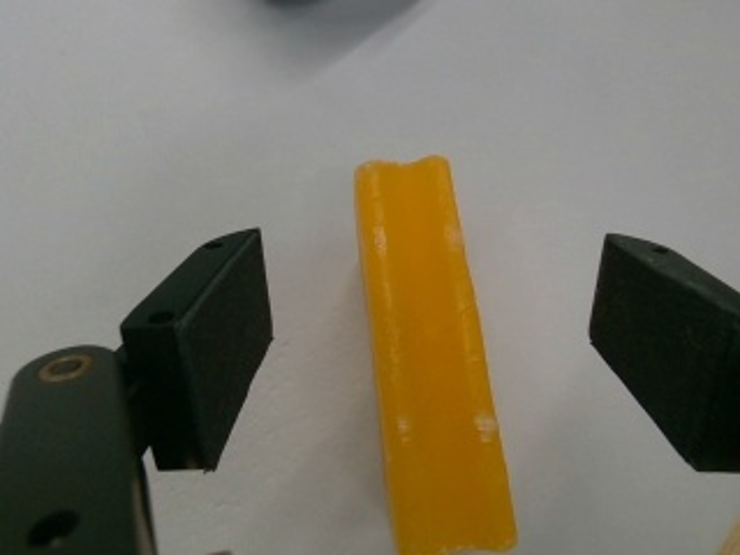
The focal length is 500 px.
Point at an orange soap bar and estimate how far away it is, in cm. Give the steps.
Pixel: (440, 431)
Edge pixels: (375, 364), (483, 350)
Size in pixels = sqrt((483 - 375)^2 + (364 - 350)^2) = 109 px
Actual size: about 2.9 cm
Depth = focal length * actual size / size in pixels = 500 * 2.9 / 109 = 13.3 cm
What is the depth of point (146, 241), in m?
0.21
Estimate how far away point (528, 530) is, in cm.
17.7
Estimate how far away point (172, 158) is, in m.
0.22
